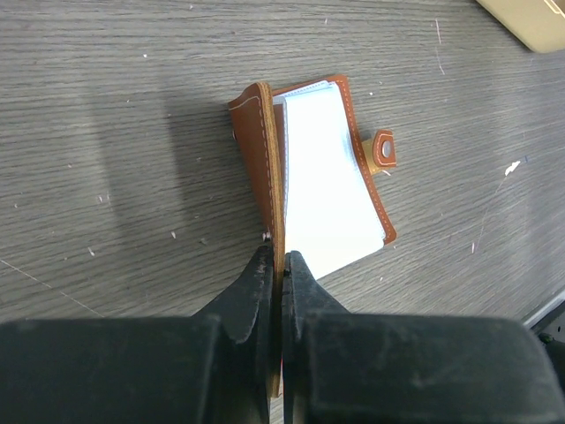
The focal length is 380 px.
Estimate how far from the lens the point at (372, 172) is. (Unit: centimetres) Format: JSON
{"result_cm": 22.6}
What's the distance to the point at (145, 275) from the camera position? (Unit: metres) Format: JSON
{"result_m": 0.168}
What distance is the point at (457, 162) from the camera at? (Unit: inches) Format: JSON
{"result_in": 11.6}
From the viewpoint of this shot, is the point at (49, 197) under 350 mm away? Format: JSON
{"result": true}
